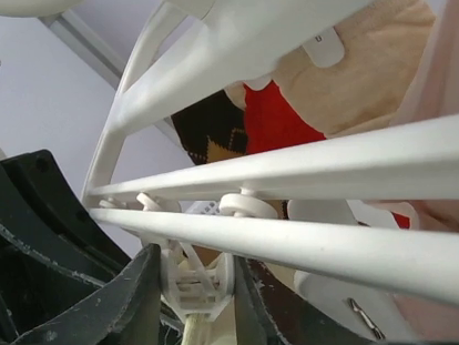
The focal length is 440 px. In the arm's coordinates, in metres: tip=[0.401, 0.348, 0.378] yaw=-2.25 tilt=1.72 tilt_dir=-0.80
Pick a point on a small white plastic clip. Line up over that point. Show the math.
Small white plastic clip: at (195, 281)
Where the gripper would land: (199, 253)
Gap right in the image ~ -0.001 m
Gap up in the image ~ -0.013 m
Image right, in the arm's axes = (cos(yaw), sin(yaw)) = (cos(-2.25), sin(-2.25)) = (-0.628, -0.778)
Image up, in the arm's axes = (-sin(yaw), cos(yaw)) = (0.778, -0.628)
Move = gap right * image right + gap up * image up = -0.001 * (-0.628, -0.778) + (-0.013) * (0.778, -0.628) = (-0.009, 0.009) m
New position = tip + move = (0.401, 0.348) + (-0.009, 0.009) = (0.392, 0.357) m
Distance to move = sqrt((-0.009)**2 + 0.009**2) = 0.013 m
Already lined up (within 0.02 m)? 0.013 < 0.02, so yes
